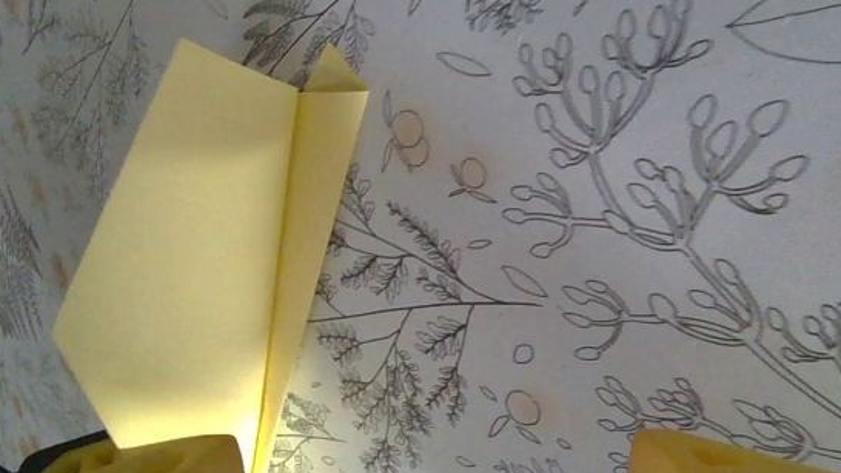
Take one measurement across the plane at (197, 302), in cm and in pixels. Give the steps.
Actual size ≈ 6.4 cm
Opposite edges: (77, 270), (303, 331)
Size in the image = √((303 - 77)² + (331 - 270)²) = 234 px
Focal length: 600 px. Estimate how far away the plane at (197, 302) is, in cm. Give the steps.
Depth = focal length · actual size / size in the image = 600 · 6.4 / 234 = 16.4 cm
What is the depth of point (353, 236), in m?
0.162
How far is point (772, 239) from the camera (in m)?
0.096
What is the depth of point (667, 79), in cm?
10.0
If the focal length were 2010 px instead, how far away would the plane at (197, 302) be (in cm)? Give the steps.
Depth = focal length · actual size / size in the image = 2010 · 6.4 / 234 = 55.0 cm
